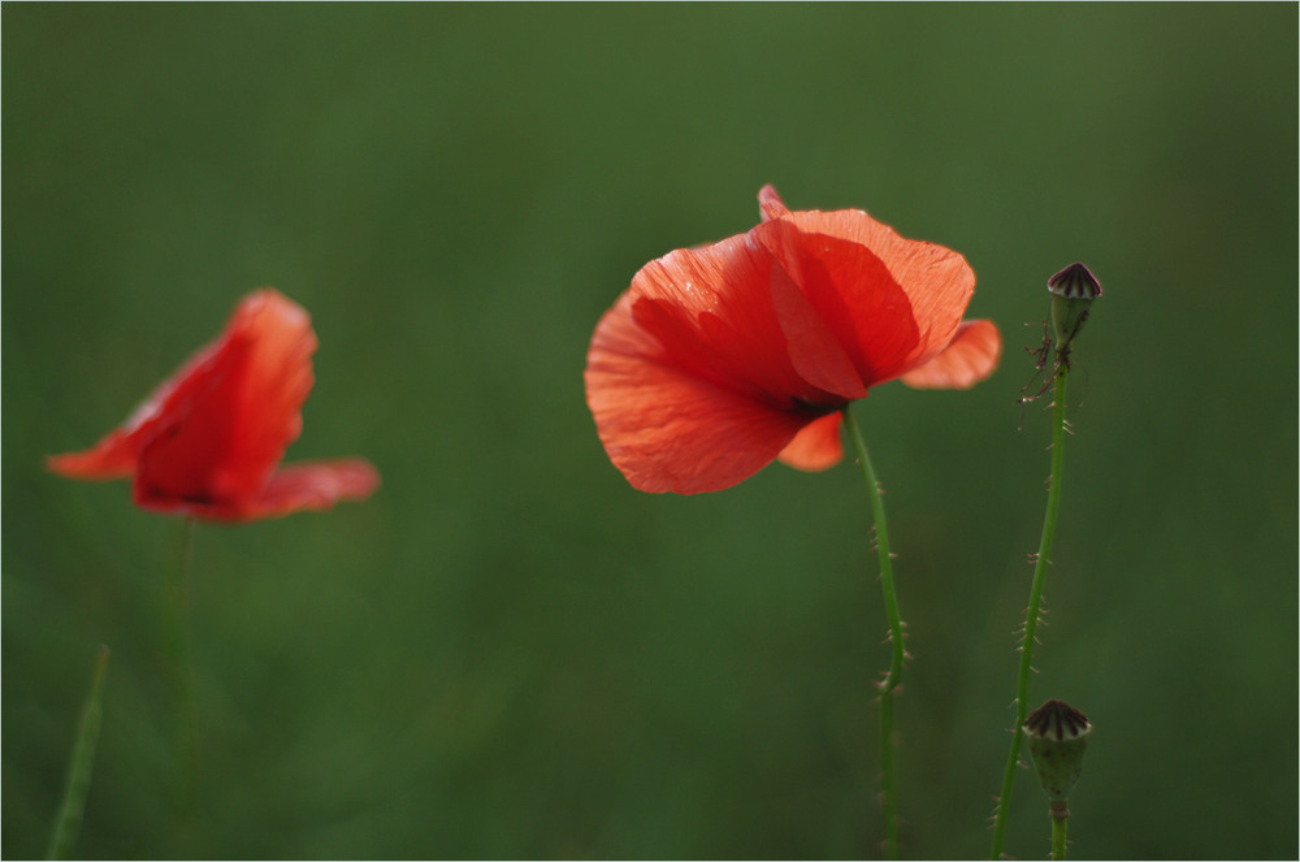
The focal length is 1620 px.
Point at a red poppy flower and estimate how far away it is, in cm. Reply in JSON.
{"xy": [772, 346], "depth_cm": 26.5}
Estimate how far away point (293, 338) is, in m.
0.350
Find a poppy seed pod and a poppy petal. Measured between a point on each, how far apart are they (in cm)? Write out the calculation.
Poppy seed pod: pixel (1057, 748), depth ~ 21.8 cm
Poppy petal: pixel (740, 325), depth ~ 26.4 cm
Difference across the image ~ 7.2 cm
Depth difference = 26.4 - 21.8 = 4.6 cm
Distance = sqrt(difference across the image**2 + depth difference**2) = sqrt(7.2**2 + 4.6**2) = 8.5 cm
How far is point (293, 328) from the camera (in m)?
0.350
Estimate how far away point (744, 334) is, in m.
0.265
